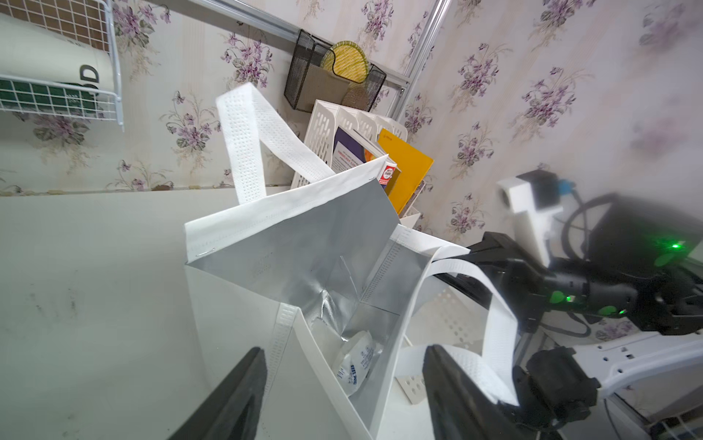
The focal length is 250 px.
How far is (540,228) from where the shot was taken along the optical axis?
0.812 ft

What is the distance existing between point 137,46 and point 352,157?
454 mm

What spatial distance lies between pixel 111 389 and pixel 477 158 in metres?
0.950

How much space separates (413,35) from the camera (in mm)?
822

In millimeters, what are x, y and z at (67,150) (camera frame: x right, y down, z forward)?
(-542, -120, 475)

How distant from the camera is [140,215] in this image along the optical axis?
1.657 ft

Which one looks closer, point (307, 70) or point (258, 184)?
point (258, 184)

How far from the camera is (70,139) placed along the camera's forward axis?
470 millimetres

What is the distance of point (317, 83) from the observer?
605 millimetres

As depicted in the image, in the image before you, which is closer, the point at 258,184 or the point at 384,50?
the point at 258,184

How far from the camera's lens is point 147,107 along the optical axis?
51.6cm

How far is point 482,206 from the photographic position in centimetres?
81.1

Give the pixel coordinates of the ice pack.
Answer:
[355,366]

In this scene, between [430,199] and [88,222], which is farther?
[430,199]

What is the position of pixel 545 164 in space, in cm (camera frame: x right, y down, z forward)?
(55.8, -13.9, 69.1)

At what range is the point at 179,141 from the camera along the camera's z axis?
586 millimetres

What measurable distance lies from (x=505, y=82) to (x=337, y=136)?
1.787 ft

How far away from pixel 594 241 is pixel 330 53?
1.903 feet
